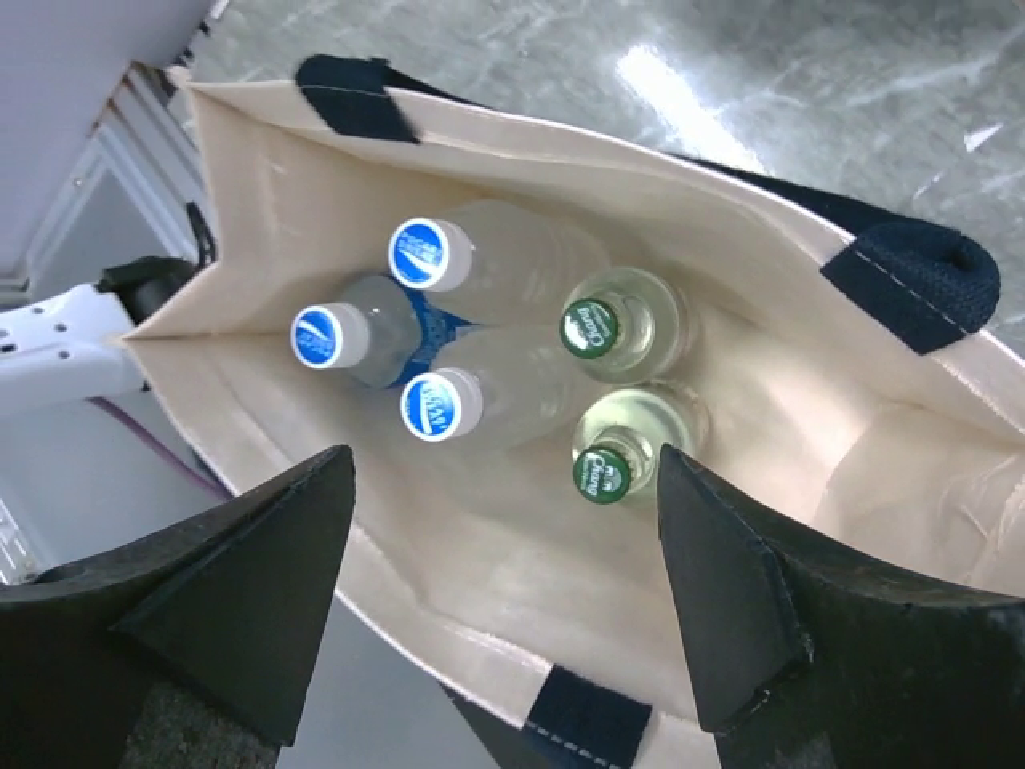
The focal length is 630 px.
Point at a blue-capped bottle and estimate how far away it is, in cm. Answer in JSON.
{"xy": [497, 263], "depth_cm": 30.0}
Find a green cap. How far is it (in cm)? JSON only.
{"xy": [599, 468], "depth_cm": 28.5}
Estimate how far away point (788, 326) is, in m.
0.384
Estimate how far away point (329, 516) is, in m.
0.130
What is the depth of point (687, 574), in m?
0.117
